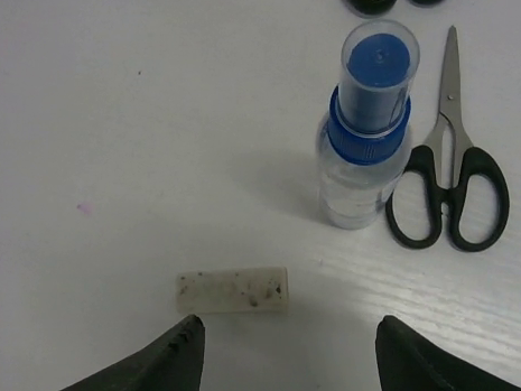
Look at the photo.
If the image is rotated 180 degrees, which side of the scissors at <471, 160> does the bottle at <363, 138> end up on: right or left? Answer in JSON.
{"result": "right"}

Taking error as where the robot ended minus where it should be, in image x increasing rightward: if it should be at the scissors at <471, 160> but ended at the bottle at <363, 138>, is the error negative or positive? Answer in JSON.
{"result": "negative"}

